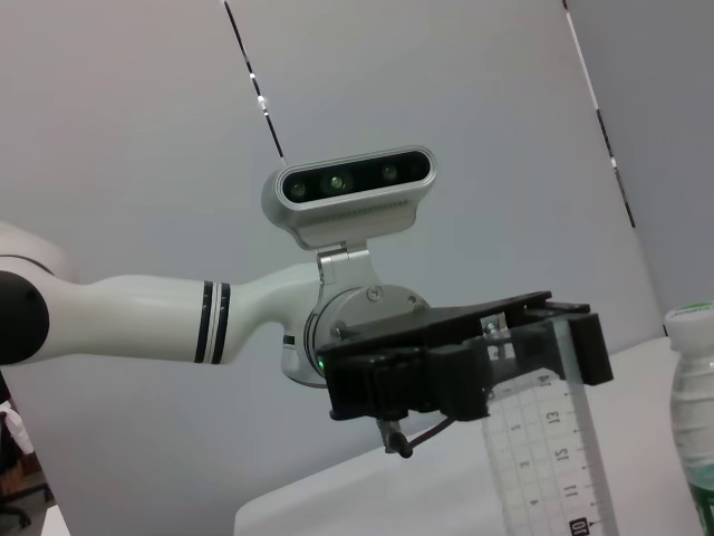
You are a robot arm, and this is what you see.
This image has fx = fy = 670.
### Does the gap between the lens and the spot at pixel <160, 153> exceed 60 inches? Reply YES or NO.
NO

### Answer this for the image: the spot at pixel <685, 380> closer to the camera than the spot at pixel <151, 421>? Reply YES or NO.
YES

### How far does the camera sit from the spot at pixel <222, 18>? No need to be exact. Tell me briefly.
Somewhere near 32 inches.

### hey which is further back, the spot at pixel <65, 79> or the spot at pixel <668, 508>
Tell me briefly.
The spot at pixel <65, 79>, by depth.

### In this picture, how far from the camera is the spot at pixel <147, 346>? No need to be exact. Tell me briefly.
Close to 18 inches.

